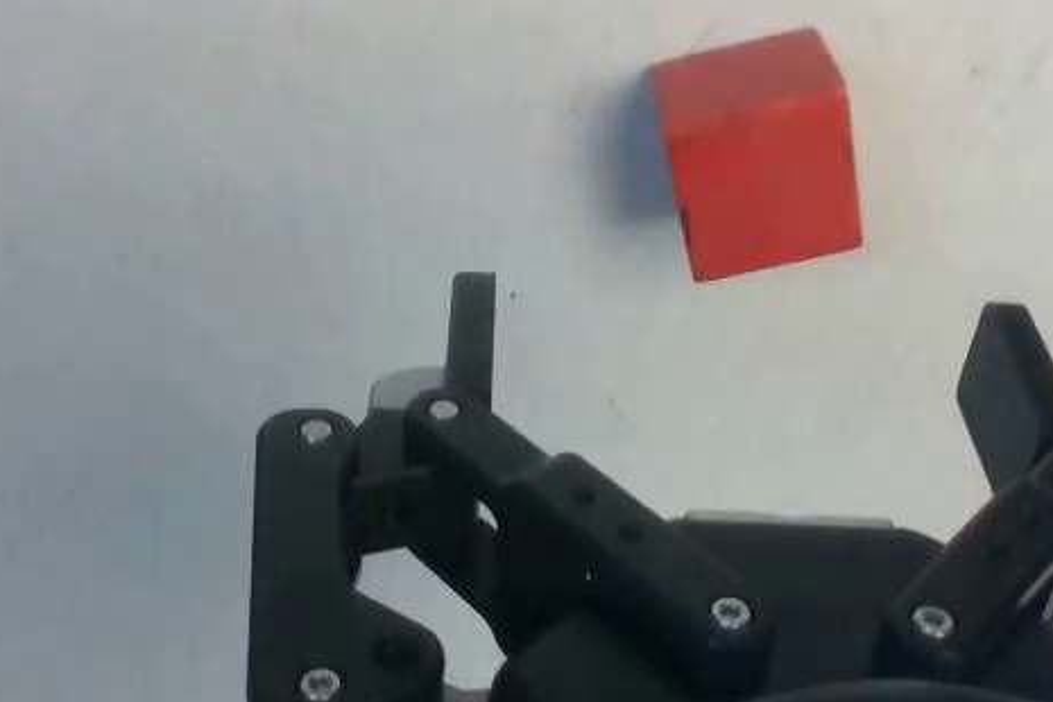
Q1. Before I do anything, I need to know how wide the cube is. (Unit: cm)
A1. 4.8cm

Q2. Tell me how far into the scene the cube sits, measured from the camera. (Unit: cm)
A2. 37.1cm

